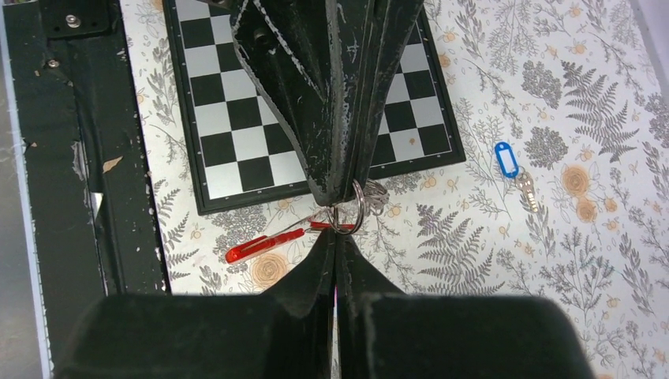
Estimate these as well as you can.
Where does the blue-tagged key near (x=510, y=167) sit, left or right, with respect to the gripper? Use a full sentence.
With respect to the fingers, the blue-tagged key near (x=510, y=167) is located on the right.
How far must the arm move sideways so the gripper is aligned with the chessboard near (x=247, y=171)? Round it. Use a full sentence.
For the fingers to line up with the chessboard near (x=247, y=171), the hand should shift 10 centimetres to the left.
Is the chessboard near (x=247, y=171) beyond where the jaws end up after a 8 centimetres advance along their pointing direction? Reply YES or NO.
YES.
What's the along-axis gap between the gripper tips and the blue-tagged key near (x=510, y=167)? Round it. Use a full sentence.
Along the tool axis, the blue-tagged key near (x=510, y=167) sits beyond the tool tip by 23 centimetres.
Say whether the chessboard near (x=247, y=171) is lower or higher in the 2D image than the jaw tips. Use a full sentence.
The chessboard near (x=247, y=171) is higher in the 2D image.
